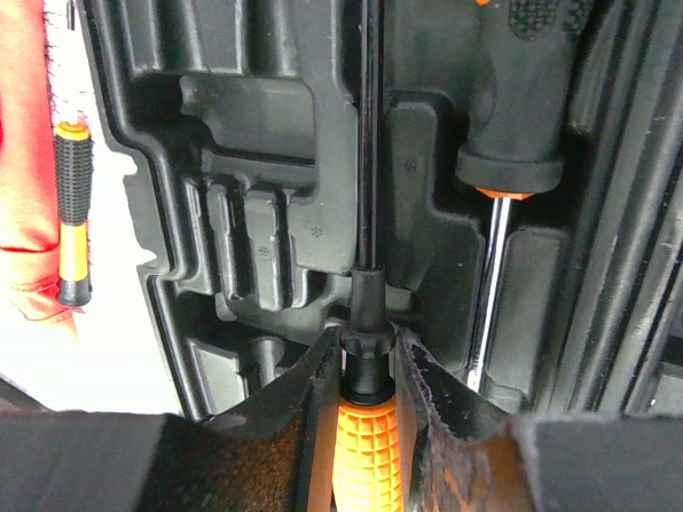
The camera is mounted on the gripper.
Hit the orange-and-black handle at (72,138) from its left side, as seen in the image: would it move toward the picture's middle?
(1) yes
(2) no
1
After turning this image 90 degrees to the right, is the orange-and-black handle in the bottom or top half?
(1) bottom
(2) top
2
